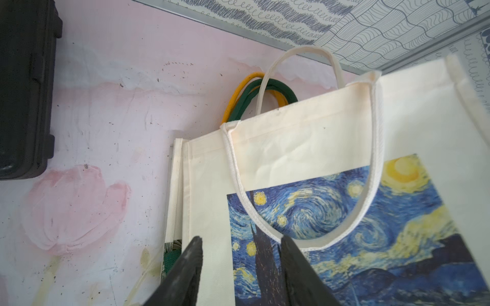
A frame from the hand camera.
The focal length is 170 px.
The green strap at (x=276, y=85), when compared with the cream bag at (x=388, y=225) in the photo, sits on the left.
In the image, the cream bag at (x=388, y=225) is, relative to the canvas bag at (x=308, y=140), on the right.
Vertical direction in the photo, the green strap at (x=276, y=85) to the canvas bag at (x=308, y=140): down.
Along the camera's depth axis, the canvas bag at (x=308, y=140) relative to the green strap at (x=276, y=85) is closer.
In image terms, the vertical direction the green strap at (x=276, y=85) must move to reach the cream bag at (x=388, y=225) is down.
toward the green strap at (x=276, y=85), the camera-relative depth direction for the cream bag at (x=388, y=225): farther
